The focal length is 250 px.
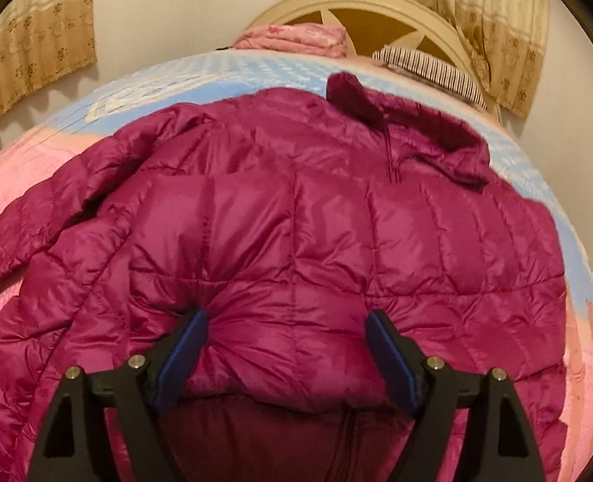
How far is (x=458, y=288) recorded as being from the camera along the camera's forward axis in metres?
0.12

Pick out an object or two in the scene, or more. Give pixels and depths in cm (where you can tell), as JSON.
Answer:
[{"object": "magenta quilted puffer jacket", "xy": [313, 230], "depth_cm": 12.0}, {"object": "cream headboard", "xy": [356, 9]}]

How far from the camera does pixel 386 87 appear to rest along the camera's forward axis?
551mm

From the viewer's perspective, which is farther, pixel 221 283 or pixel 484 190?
pixel 484 190

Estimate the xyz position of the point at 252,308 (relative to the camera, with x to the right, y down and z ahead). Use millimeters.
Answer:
(-18, 28, 101)

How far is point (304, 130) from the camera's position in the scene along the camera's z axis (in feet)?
0.66

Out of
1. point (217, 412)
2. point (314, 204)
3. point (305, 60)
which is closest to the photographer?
point (217, 412)

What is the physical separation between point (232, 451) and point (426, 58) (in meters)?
1.46

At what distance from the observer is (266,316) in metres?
0.10

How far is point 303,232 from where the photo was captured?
11.9cm

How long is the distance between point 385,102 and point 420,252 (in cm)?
25.5

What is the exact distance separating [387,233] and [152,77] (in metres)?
0.76

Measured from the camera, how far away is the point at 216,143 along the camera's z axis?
155mm

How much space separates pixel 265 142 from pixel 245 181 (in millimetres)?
65

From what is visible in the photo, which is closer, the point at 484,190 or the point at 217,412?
the point at 217,412

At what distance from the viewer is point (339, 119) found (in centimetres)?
23.1

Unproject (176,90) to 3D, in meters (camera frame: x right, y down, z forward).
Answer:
(-0.221, -0.285, 0.360)

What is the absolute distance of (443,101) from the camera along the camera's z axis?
650 mm
